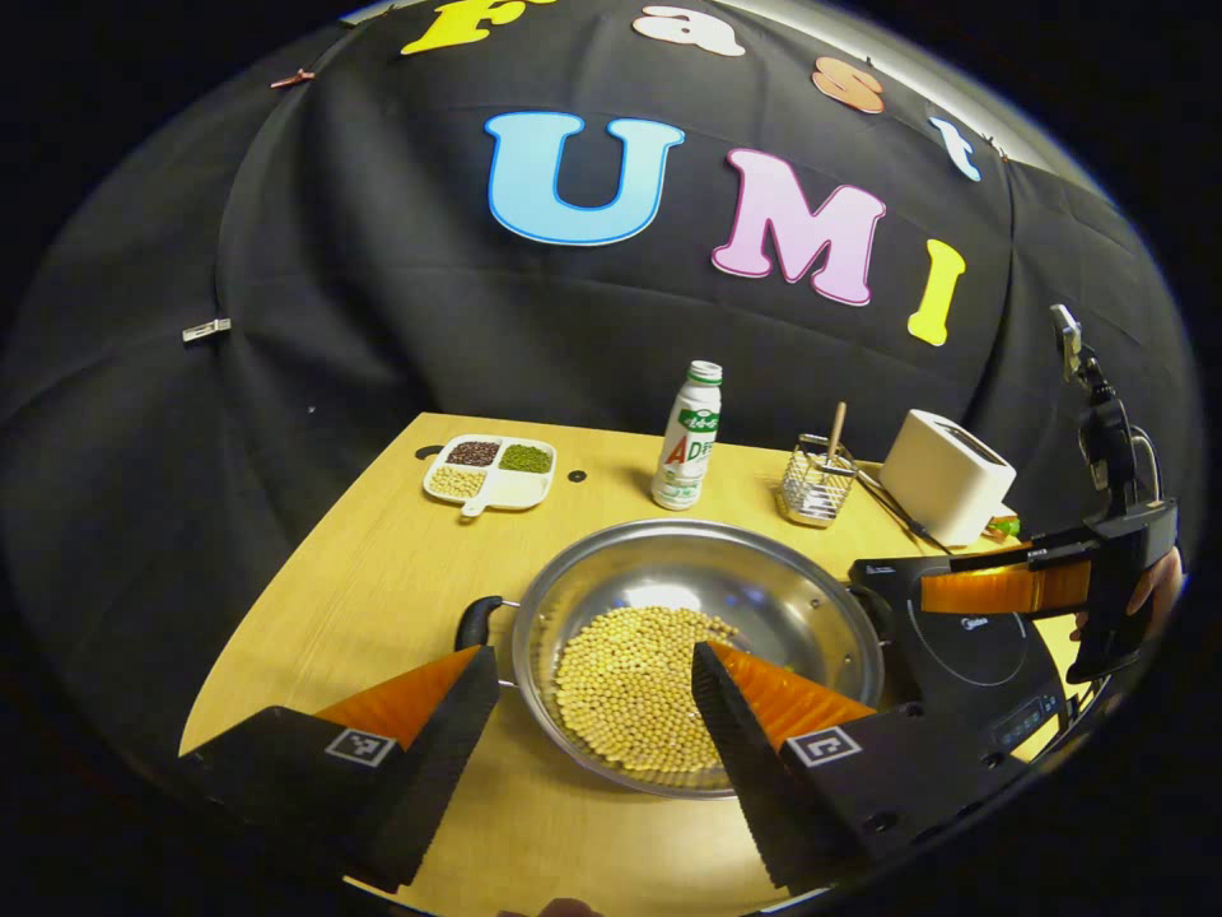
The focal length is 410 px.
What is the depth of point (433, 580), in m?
0.361
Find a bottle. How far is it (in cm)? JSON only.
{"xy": [695, 412], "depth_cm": 45.2}
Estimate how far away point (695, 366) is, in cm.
44.7
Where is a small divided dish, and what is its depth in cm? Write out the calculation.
Pixel: (514, 488)
Endpoints: (424, 475), (553, 475)
Span in the image = 553 - 424 = 129 px
Actual span ≈ 16.7 cm
Depth = focal length · actual span / span in the image = 410 · 16.7 / 129 = 53.1 cm
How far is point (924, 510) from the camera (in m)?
0.484
